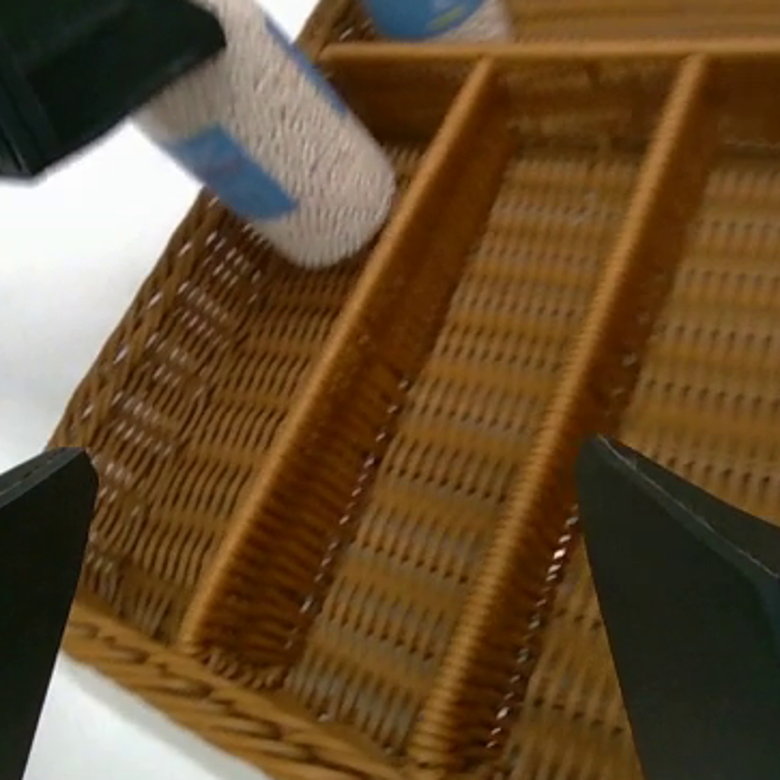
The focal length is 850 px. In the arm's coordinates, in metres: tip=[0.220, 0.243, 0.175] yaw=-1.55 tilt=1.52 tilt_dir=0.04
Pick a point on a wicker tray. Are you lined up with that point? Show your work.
Wicker tray: at (712, 224)
Going straight down, the gripper lands at: (546, 676)
Gap right in the image ≈ 0.086 m
Gap up in the image ≈ 0.154 m
Image right, in the arm's axes = (cos(yaw), sin(yaw)) = (cos(-1.55), sin(-1.55)) = (0.021, -1.000)
Image up, in the arm's axes = (-sin(yaw), cos(yaw)) = (1.000, 0.021)
Move = gap right · image right + gap up · image up = 0.086 · (0.021, -1.000) + 0.154 · (1.000, 0.021) = (0.156, -0.083) m
New position = tip + move = (0.220, 0.243) + (0.156, -0.083) = (0.376, 0.160) m
Length of the move = √(0.156² + (-0.083)²) = 0.177 m
Lined up (within 0.02 m)? 0.177 ≥ 0.02, so no
